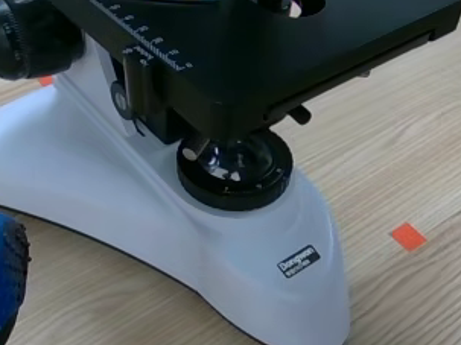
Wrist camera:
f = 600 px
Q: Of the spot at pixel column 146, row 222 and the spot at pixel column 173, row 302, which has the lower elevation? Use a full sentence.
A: The one that's lower is the spot at pixel column 173, row 302.
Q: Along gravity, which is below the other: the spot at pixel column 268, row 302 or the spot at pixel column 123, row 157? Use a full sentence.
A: Of the spot at pixel column 268, row 302 and the spot at pixel column 123, row 157, the spot at pixel column 268, row 302 is lower.
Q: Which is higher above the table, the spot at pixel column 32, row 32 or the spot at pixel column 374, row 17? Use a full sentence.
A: Of the spot at pixel column 32, row 32 and the spot at pixel column 374, row 17, the spot at pixel column 374, row 17 is higher.
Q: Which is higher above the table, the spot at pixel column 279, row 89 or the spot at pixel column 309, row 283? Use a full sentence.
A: The one that's higher is the spot at pixel column 279, row 89.
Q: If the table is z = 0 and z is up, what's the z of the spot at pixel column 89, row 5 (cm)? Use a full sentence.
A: Measured up from the table, the spot at pixel column 89, row 5 is at 18.2 cm.
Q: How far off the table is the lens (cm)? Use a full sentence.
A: The lens's height over the table is 30.5 cm.
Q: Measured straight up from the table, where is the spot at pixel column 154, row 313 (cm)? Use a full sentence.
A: The spot at pixel column 154, row 313 is 0.0 cm above the table.
